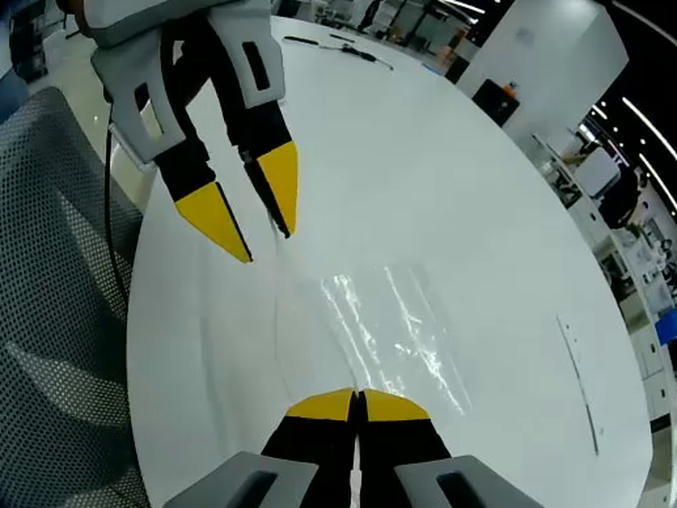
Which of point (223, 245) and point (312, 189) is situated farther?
point (312, 189)

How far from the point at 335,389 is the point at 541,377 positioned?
30.3 cm

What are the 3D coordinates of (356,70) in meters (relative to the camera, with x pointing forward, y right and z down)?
(0.702, 0.047, -0.556)

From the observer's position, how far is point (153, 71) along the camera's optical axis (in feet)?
0.248

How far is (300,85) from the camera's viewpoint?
1.613 feet

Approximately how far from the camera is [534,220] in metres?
0.554

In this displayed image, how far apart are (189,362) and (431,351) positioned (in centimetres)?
21.8

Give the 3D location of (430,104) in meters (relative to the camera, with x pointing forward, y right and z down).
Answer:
(0.752, 0.284, -0.478)

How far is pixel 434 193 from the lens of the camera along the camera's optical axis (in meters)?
0.421

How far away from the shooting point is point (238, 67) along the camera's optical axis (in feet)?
0.314

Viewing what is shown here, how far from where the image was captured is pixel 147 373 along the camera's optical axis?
5.98 inches

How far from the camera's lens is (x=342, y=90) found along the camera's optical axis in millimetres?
546

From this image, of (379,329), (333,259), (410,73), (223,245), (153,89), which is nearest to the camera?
(153,89)

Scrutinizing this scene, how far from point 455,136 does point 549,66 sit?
2.113 m

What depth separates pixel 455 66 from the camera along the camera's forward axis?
7.888 ft

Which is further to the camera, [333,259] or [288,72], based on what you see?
[288,72]

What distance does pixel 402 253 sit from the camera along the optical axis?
31.4 cm

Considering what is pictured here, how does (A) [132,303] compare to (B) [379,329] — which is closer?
(A) [132,303]

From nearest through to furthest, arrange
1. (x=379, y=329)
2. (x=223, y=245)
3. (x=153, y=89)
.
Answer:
(x=153, y=89) → (x=223, y=245) → (x=379, y=329)

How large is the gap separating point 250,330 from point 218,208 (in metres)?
0.119

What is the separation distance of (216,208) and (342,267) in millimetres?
169

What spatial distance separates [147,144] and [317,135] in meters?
0.336

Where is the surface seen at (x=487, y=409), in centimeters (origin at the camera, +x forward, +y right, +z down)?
(23.1, 15.7, 16.7)
